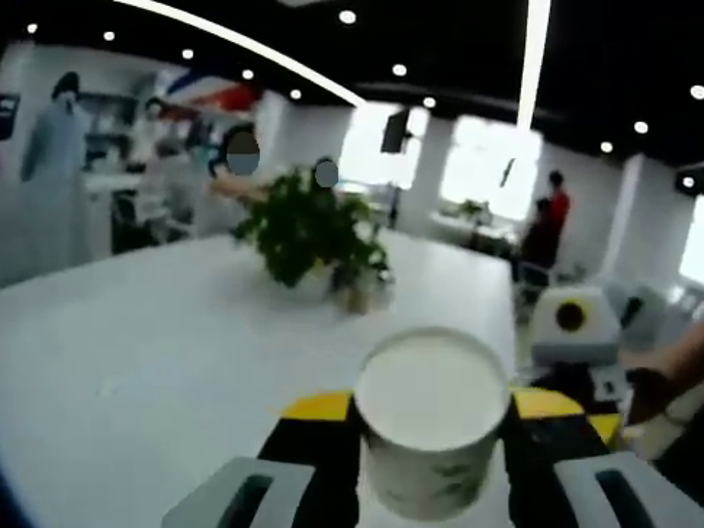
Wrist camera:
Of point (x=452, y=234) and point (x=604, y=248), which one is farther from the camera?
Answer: point (x=604, y=248)
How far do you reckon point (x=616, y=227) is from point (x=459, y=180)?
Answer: 279 centimetres
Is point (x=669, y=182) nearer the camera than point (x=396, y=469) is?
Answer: nope
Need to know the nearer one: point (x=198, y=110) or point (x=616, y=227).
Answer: point (x=616, y=227)
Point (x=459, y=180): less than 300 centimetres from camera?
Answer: nope
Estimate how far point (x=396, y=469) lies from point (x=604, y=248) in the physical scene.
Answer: 549 centimetres
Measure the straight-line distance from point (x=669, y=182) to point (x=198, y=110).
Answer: 758 centimetres
